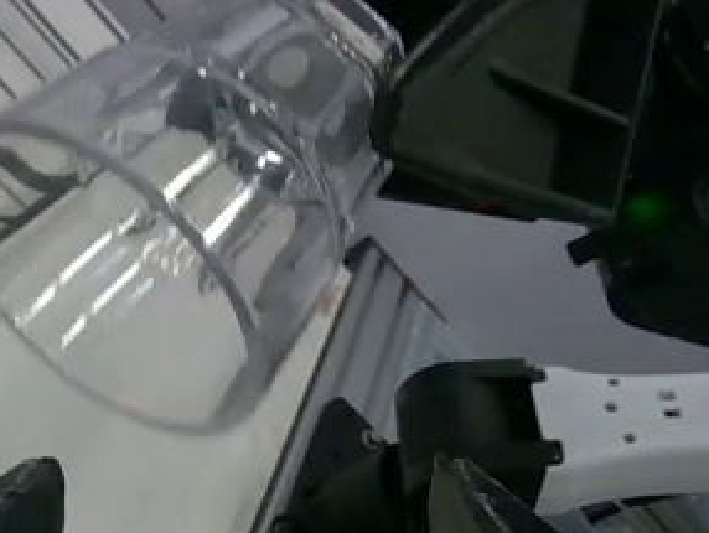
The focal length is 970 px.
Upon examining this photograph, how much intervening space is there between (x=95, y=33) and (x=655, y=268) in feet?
1.480

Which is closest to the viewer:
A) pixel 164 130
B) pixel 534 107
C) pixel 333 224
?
pixel 164 130

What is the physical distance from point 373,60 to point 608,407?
1.175 ft

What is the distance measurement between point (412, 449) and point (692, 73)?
24.3 cm

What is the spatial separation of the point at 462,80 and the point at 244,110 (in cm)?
5.7

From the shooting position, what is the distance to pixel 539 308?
0.807m

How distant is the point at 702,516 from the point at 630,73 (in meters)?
0.905

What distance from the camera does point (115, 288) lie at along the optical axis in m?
0.173

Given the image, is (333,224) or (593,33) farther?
(593,33)

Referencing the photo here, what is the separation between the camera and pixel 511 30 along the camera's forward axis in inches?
7.98

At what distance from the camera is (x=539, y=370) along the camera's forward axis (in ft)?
1.653

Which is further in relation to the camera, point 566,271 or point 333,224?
point 566,271

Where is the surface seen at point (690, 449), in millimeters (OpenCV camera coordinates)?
(164, 90, 477)

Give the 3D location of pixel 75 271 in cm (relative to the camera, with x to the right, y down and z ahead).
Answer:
(-5.0, 0.1, 17.1)

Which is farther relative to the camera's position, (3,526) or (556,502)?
(556,502)

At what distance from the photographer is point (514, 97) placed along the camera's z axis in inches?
8.21

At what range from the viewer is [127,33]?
722 millimetres

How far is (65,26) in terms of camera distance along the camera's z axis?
0.639m

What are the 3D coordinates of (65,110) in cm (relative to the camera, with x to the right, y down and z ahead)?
(-4.1, -2.2, 13.8)

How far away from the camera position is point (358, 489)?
20.24 inches

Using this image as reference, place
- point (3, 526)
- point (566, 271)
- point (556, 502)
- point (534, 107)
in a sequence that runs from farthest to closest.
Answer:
point (566, 271), point (556, 502), point (534, 107), point (3, 526)

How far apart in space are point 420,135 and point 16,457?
319mm

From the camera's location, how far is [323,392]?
0.644 metres
